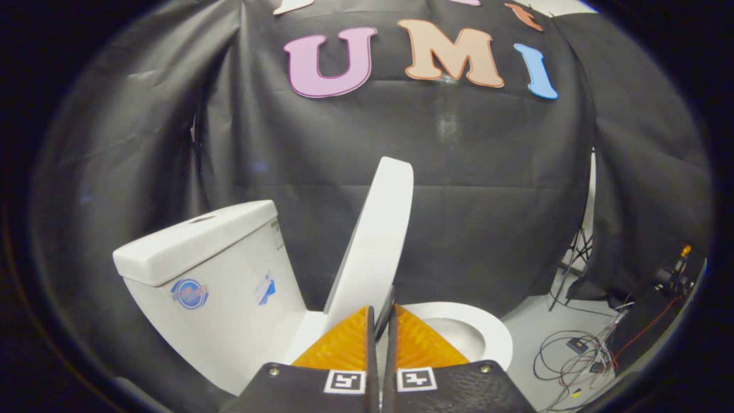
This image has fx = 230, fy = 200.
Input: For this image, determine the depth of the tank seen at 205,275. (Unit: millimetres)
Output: Roughly 227 millimetres
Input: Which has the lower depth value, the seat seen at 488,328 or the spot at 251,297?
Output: The spot at 251,297
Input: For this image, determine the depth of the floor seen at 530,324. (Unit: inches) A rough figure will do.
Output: Roughly 28 inches
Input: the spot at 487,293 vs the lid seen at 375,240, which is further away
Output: The spot at 487,293
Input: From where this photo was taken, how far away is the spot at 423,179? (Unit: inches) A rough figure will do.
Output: Roughly 27 inches
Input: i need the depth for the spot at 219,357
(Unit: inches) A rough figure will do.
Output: Roughly 8 inches
